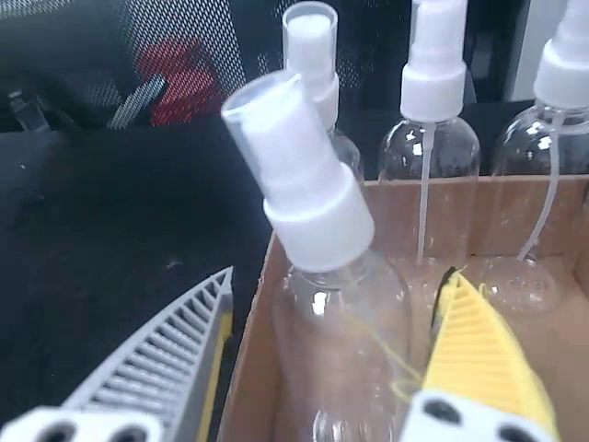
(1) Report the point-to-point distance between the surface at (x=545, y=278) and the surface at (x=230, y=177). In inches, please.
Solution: 9.8
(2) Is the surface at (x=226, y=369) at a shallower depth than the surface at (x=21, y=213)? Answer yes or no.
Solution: yes
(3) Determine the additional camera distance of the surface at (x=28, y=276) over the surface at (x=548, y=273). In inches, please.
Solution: 3.7
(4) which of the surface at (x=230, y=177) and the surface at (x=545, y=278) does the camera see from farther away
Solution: surface at (x=230, y=177)
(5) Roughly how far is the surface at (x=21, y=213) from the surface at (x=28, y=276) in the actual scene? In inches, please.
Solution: 4.1
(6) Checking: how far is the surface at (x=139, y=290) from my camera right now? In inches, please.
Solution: 10.9
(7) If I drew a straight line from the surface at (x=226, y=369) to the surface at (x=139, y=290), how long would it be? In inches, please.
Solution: 3.6
